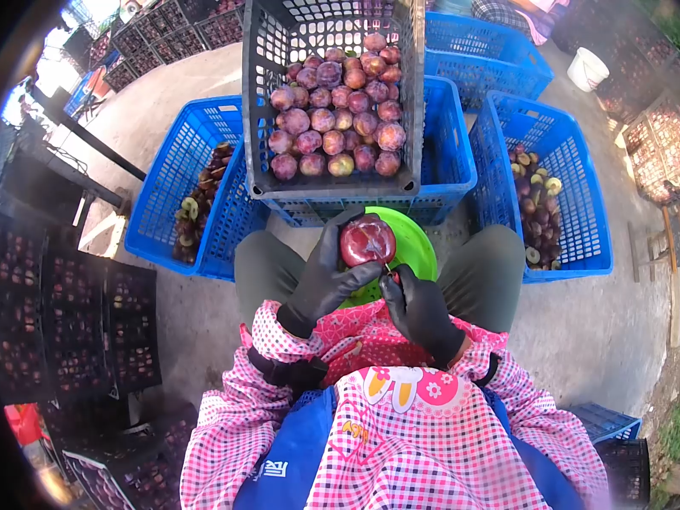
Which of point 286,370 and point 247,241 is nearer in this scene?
point 286,370

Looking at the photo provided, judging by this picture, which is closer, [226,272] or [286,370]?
[286,370]

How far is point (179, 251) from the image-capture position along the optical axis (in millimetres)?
840

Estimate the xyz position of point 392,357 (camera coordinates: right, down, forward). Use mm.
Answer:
(73, 148, 352)

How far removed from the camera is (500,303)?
0.387m

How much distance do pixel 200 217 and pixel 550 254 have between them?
3.940ft

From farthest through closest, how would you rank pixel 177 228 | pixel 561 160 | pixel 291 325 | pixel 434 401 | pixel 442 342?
pixel 177 228 → pixel 561 160 → pixel 291 325 → pixel 442 342 → pixel 434 401

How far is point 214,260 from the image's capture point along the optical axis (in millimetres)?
623

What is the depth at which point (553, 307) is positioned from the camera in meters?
0.691

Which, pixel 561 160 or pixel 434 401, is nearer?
pixel 434 401

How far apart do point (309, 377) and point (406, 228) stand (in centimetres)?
39.3

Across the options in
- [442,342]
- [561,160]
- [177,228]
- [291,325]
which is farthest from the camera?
[177,228]

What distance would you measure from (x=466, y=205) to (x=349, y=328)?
614 mm

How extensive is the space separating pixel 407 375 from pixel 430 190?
0.401 metres

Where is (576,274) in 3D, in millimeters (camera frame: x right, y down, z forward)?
(562, 43, 432)

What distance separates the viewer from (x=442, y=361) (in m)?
0.307

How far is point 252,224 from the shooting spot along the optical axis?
0.808 metres

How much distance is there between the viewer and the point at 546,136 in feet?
2.092

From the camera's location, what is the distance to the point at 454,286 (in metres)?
0.429

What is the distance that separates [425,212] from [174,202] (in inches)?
33.64

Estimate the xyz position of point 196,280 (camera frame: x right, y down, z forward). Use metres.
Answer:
(-0.540, 0.090, 0.867)

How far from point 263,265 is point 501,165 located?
1.949 feet

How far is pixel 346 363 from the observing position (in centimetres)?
38.4
